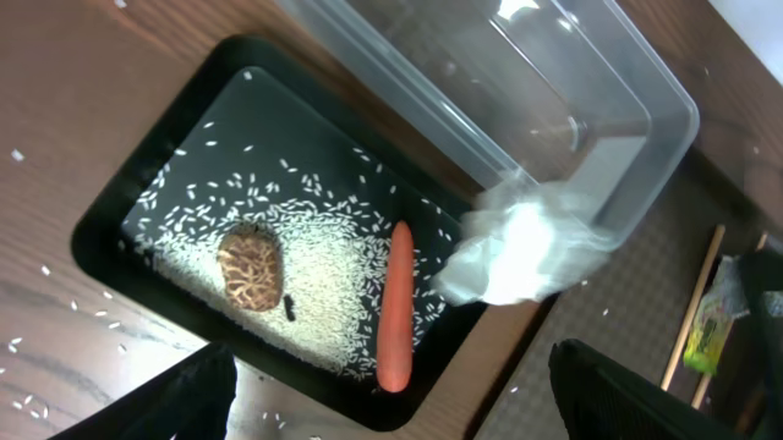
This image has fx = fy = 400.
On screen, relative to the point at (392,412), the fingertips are higher.
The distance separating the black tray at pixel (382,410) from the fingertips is 26.9 cm.
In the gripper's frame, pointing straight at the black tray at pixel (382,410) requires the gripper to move down.
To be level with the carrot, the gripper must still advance 17.8 cm.
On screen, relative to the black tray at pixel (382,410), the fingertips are higher.
